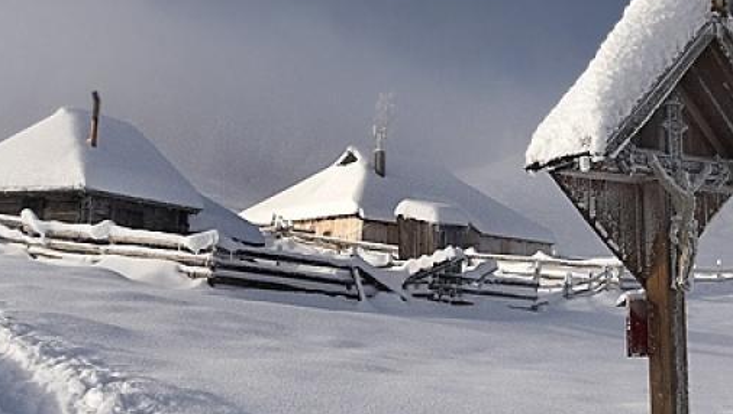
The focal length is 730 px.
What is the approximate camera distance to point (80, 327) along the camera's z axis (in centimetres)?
966

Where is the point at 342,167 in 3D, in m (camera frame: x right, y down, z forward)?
(-1.39, -2.32, 42.57)

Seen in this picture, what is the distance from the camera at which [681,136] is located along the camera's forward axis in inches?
170

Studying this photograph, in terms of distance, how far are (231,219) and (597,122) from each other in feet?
88.6

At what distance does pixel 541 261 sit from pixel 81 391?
78.1 ft

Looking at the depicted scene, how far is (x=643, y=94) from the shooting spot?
12.8 ft

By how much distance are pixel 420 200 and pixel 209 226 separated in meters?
13.7

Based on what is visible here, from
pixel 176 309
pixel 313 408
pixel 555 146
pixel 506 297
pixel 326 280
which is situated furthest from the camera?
pixel 506 297

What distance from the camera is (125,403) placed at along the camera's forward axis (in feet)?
21.1

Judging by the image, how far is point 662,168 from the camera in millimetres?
4098

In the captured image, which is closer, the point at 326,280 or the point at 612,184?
the point at 612,184

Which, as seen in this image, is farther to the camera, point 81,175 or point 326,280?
point 81,175

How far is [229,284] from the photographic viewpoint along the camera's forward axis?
15292 mm

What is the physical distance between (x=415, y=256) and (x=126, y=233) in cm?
2024

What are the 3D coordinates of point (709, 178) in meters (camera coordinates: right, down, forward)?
(2.10, -0.17, 4.47)

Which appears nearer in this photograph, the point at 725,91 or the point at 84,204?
the point at 725,91

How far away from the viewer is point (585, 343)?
47.4 ft

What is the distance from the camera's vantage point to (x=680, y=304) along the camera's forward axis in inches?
156

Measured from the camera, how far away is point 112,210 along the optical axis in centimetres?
2450

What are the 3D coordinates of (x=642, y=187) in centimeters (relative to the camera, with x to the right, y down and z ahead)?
(161, -11, 425)

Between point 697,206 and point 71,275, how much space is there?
12.1 metres

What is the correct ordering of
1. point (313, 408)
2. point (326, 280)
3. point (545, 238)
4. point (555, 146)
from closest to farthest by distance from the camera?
point (555, 146) < point (313, 408) < point (326, 280) < point (545, 238)

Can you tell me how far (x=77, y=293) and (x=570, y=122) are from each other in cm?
1025
